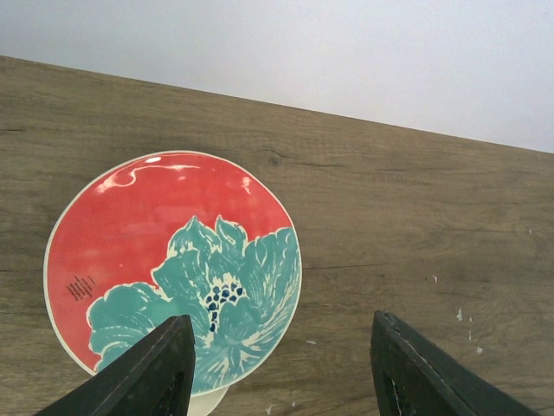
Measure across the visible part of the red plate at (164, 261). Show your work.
Physical size ≈ 21.4 cm
Edges: (55, 224), (290, 322)
Size in pixels = √((290 − 55)² + (322 − 224)²) = 255 px
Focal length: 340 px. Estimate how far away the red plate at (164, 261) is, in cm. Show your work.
Distance from the camera = focal length × physical size / size in pixels = 340 × 21.4 / 255 = 28.5 cm
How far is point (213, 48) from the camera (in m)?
0.38
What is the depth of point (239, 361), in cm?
28.6
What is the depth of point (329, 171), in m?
0.45
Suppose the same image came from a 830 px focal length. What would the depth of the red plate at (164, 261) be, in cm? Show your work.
Distance from the camera = focal length × physical size / size in pixels = 830 × 21.4 / 255 = 69.7 cm
